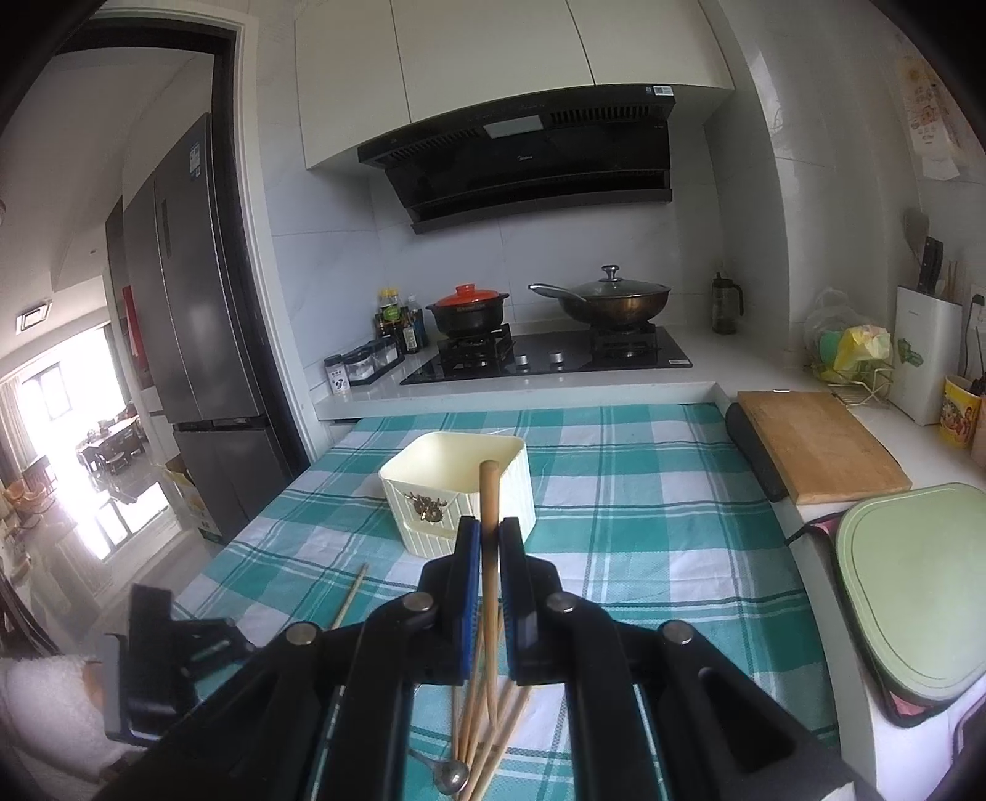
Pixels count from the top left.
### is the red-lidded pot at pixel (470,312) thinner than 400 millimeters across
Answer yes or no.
Yes.

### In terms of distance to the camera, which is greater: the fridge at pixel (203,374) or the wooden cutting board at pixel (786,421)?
The fridge.

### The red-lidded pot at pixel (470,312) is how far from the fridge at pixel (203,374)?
~958 millimeters.

